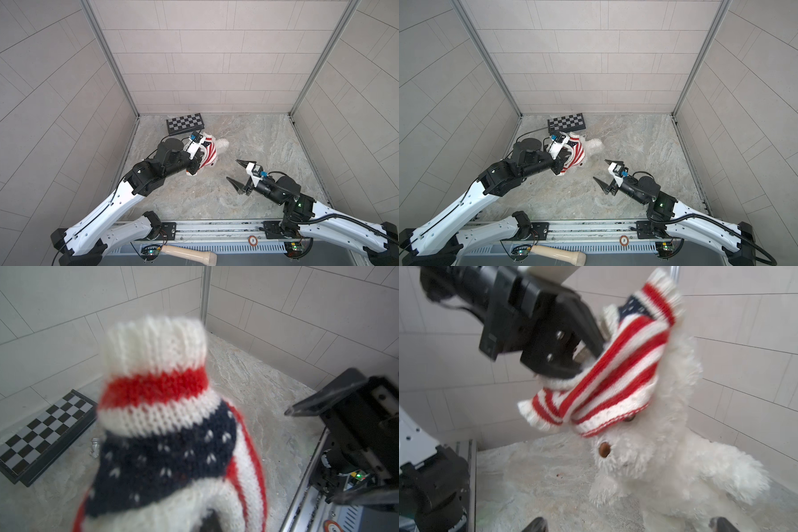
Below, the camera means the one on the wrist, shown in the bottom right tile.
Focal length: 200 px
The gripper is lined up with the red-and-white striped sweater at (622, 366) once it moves 0.1 centimeters left and 4.6 centimeters up.
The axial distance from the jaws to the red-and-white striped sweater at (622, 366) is 10.1 centimeters.
